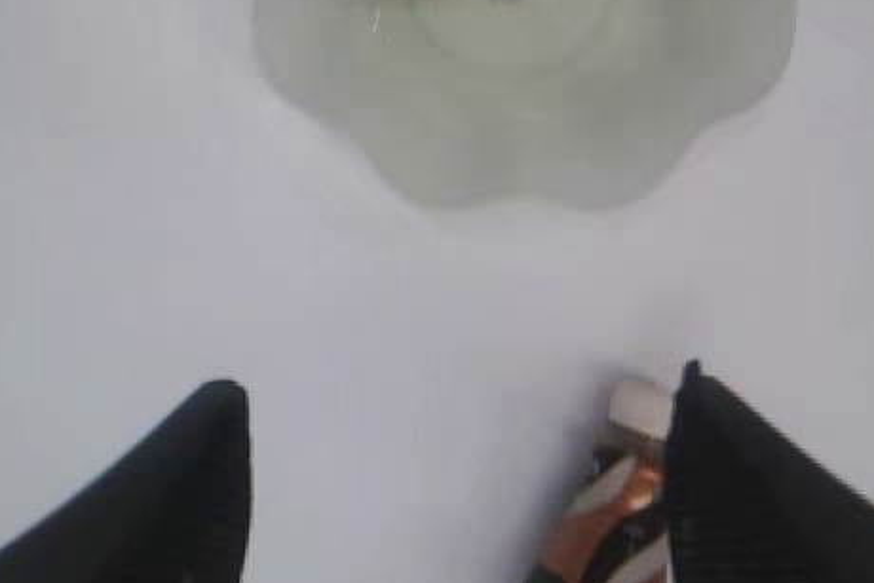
From the end effector fingertips to the plate at (557, 76) it is 29.3cm.
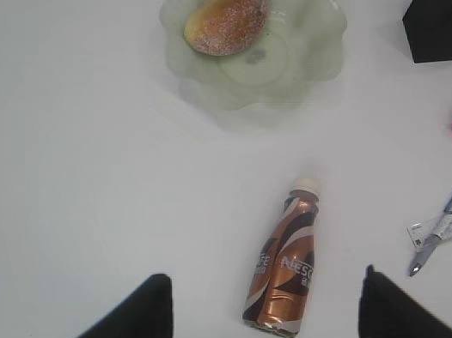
From the end effector fingertips to the bread at (222, 27) it is 43.0cm.
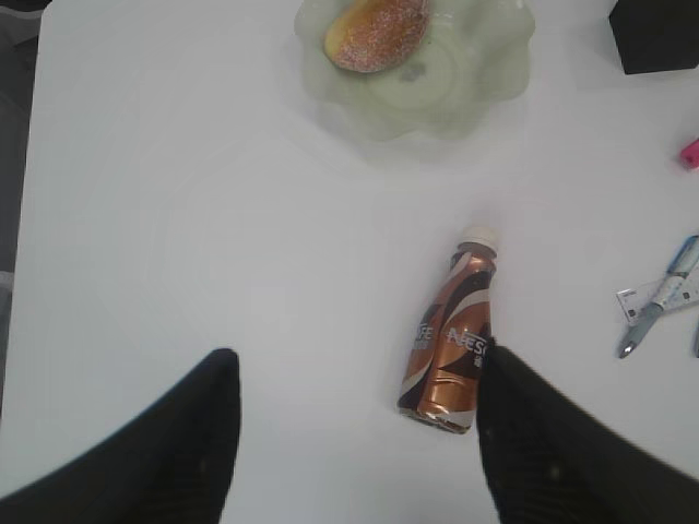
From the end effector fingertips to the bread at (377, 33) it is 43.1cm.
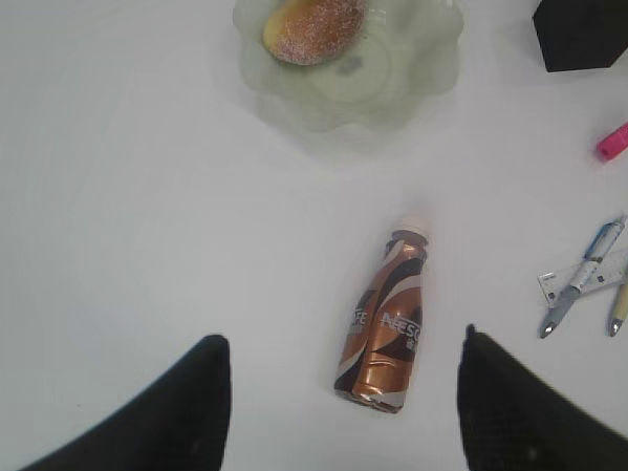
From the end effector fingertips to the white pen at (611, 231) it is 45.0cm.
